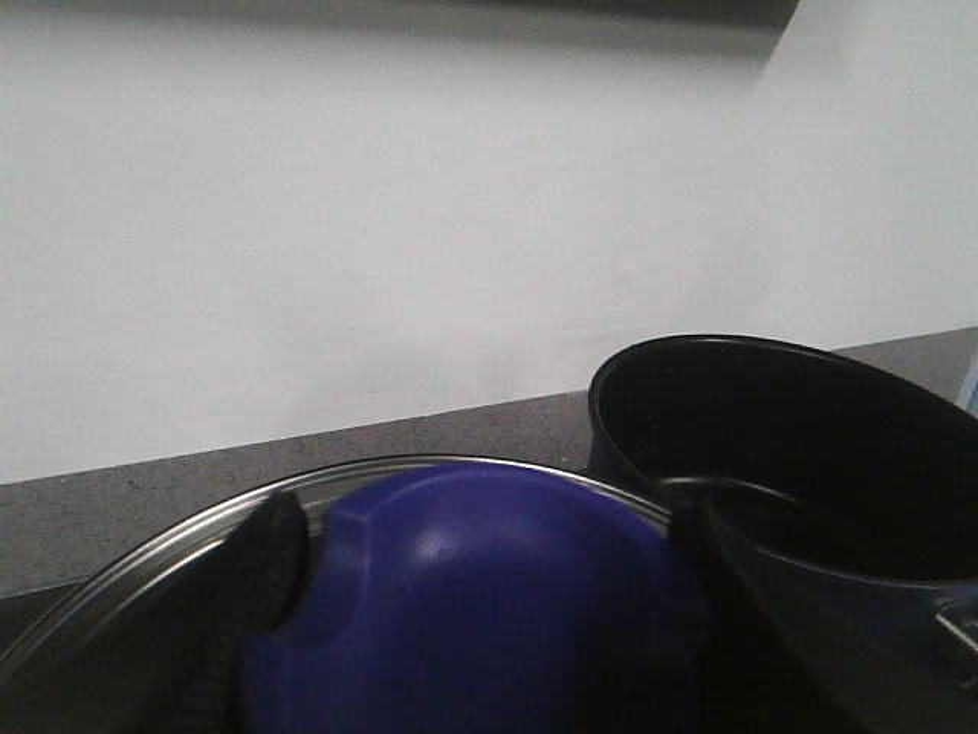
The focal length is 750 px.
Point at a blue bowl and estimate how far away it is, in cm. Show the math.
Location: (483, 597)
Endpoints: (303, 598), (700, 598)
Apparent size = 700 - 303 = 397 px
Physical size: about 4.6 cm
Depth = focal length * physical size / apparent size = 750 * 4.6 / 397 = 8.7 cm
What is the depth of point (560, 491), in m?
0.104
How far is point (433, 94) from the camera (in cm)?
44.7
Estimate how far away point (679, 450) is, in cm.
40.8
